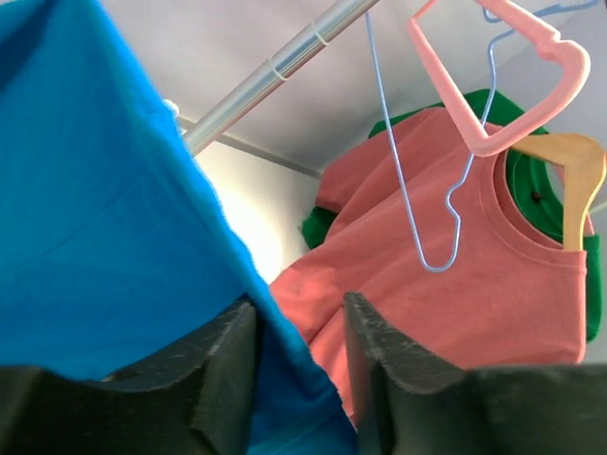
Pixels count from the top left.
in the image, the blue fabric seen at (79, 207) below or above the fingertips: Above.
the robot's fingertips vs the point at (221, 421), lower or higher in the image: Higher.
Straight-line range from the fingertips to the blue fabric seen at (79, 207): 0.094 meters.
